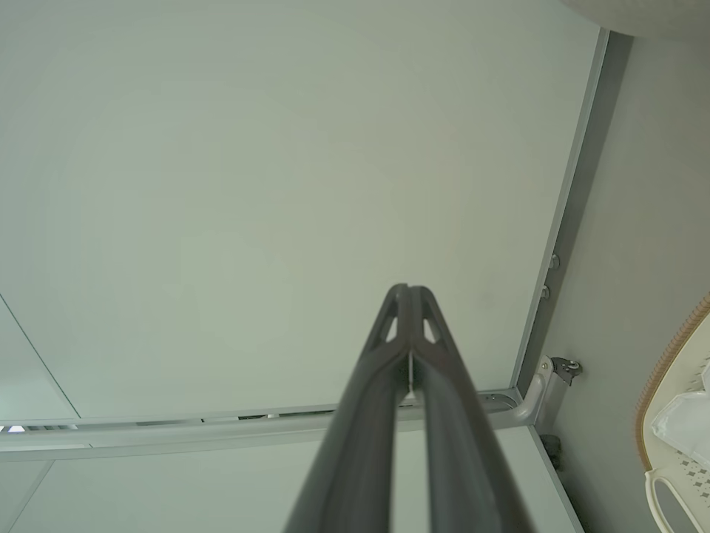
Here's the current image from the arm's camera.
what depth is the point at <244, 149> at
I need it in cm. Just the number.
65.0
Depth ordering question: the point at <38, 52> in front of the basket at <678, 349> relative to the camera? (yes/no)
no
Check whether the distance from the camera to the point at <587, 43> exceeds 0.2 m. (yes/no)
yes
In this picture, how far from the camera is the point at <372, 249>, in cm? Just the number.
75.5
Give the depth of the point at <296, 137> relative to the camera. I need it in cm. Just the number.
64.7
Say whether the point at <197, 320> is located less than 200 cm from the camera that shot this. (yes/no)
yes
